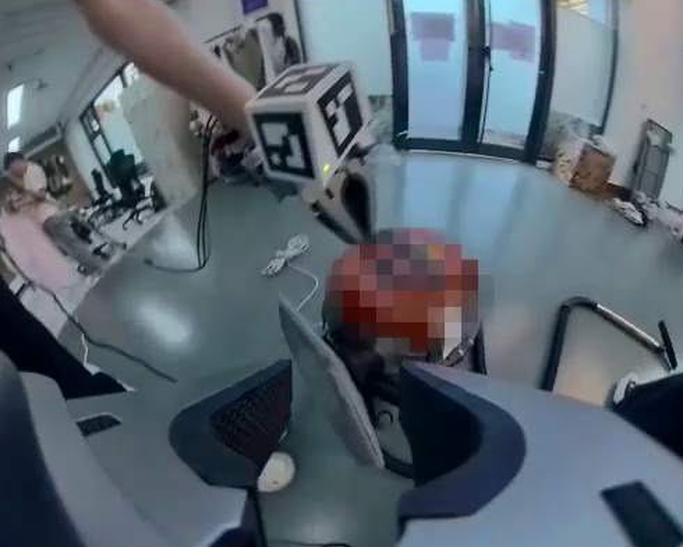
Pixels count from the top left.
### Looking at this photo, what's the depth of the surface at (269, 218) (millimeters)?
1371

### Measure how far the surface at (269, 218) and the surface at (516, 283) are from each other. Answer in millimeters.
1483

### What is the distance between the camera and the surface at (522, 214) (millimeters)?
1176

### what is distance of the surface at (319, 232) to the camera
Answer in millimeters.
1197

### Depth of the surface at (516, 283) from the viewer (millimeters)?
812

### camera to the surface at (166, 105) distance pls
Answer in millimeters.
1644

### Straight-line distance, the surface at (285, 247) to the surface at (319, 232) (millimeters)?
221

### The surface at (285, 247) and the surface at (255, 193): which is further from the camera?
surface at (255, 193)

